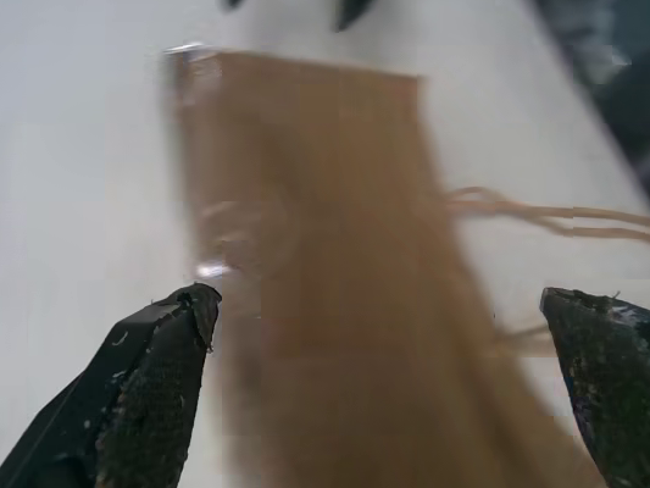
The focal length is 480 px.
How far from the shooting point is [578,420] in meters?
0.086

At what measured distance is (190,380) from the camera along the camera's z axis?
3.46 inches

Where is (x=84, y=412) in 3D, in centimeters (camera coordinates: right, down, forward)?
(-3.1, 2.2, 6.1)

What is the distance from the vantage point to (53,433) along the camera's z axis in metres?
0.059

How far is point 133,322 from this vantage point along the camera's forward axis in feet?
0.257

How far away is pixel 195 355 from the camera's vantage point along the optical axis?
0.091 meters

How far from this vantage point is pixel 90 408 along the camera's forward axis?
0.202ft

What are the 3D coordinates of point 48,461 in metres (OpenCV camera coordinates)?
(-0.032, 0.025, 0.055)

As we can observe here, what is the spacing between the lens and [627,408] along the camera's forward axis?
0.071 metres

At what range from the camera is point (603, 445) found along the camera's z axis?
0.077m

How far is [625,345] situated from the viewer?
7.2cm
